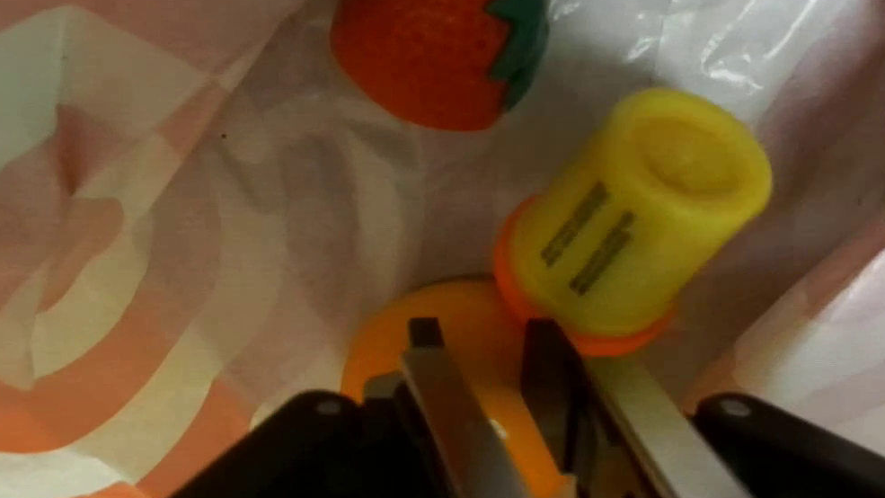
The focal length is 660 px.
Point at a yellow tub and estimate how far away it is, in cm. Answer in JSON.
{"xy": [632, 204], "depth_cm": 13.2}
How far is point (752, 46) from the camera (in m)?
0.174
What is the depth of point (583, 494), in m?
0.131
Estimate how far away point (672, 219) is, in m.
0.130
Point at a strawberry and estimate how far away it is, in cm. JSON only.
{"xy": [416, 43], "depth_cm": 14.7}
